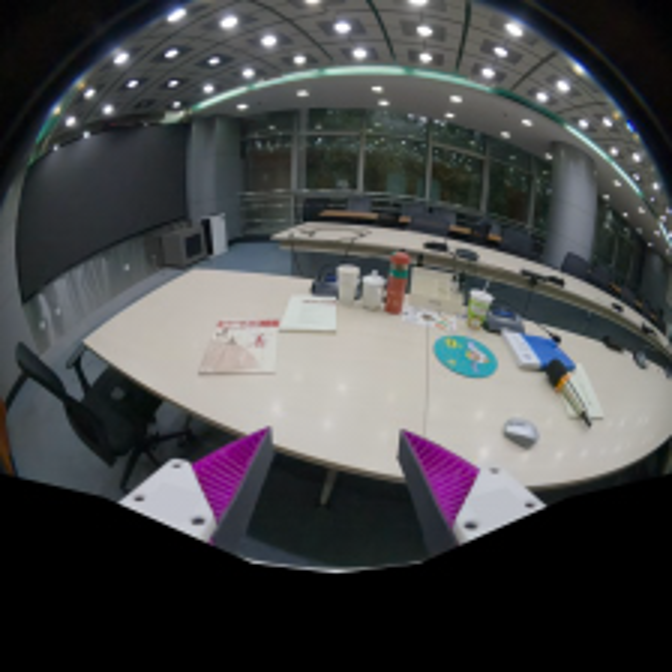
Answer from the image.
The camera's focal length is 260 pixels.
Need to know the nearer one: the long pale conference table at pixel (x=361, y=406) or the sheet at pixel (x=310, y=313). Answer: The long pale conference table is nearer the lens.
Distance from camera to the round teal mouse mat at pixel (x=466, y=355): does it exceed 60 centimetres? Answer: Yes.
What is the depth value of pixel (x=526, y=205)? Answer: About 411 centimetres from the camera.
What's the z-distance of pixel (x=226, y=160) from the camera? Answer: 399 centimetres, roughly.
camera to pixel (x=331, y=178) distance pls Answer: That's 469 centimetres.
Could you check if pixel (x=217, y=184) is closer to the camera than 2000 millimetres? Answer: No.
